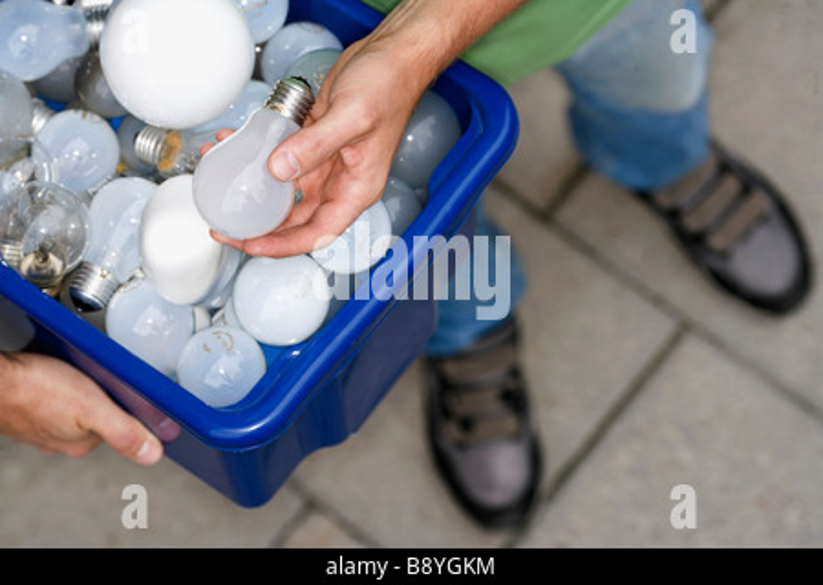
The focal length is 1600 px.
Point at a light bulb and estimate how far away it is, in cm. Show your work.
Pixel: (247, 169)
Endpoints: (220, 233), (295, 79)
Size in the image = √((295 − 220)² + (233 − 79)²) = 171 px
True size ≈ 10.2 cm
Depth = focal length × true size / size in the image = 1600 × 10.2 / 171 = 95.4 cm
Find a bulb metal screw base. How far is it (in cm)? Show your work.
Pixel: (92, 286)
Endpoints: (72, 276), (112, 295)
Size in the image = √((112 − 72)² + (295 − 276)²) = 44 px
True size ≈ 2.9 cm
Depth = focal length × true size / size in the image = 1600 × 2.9 / 44 = 105.5 cm
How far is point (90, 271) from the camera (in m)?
1.039
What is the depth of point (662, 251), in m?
1.461
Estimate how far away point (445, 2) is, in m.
0.991
